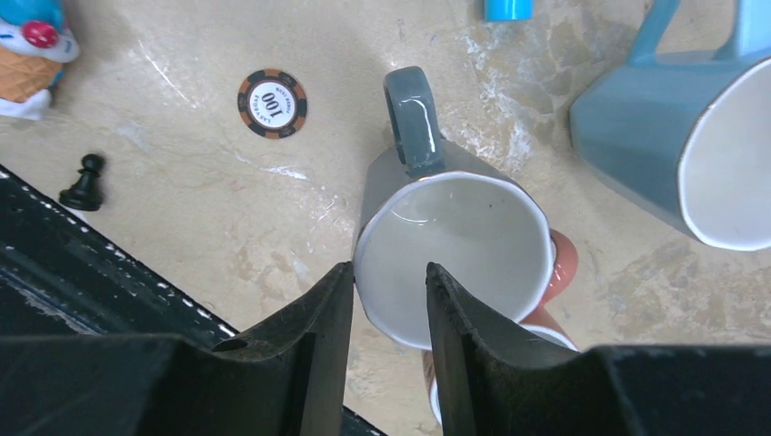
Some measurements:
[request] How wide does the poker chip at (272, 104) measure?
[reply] 4.0cm
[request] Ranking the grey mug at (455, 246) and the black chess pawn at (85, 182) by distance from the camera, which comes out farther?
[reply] the black chess pawn
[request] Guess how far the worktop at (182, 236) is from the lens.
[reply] 26.0cm
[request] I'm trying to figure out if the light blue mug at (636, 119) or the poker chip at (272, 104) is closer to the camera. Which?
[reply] the light blue mug
